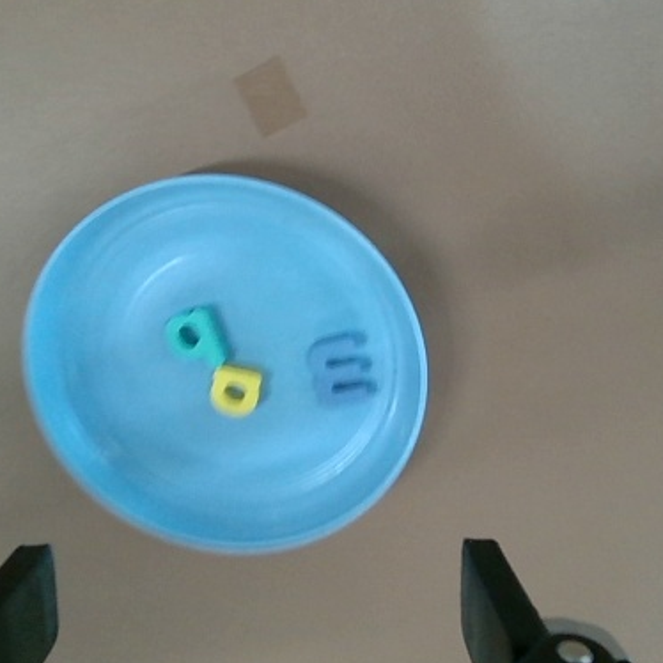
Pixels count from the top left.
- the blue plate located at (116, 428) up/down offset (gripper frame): Down 2.7 centimetres
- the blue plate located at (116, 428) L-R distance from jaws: Left 9.1 centimetres
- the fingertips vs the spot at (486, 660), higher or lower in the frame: Higher
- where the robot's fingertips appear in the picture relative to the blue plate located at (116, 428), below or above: Below
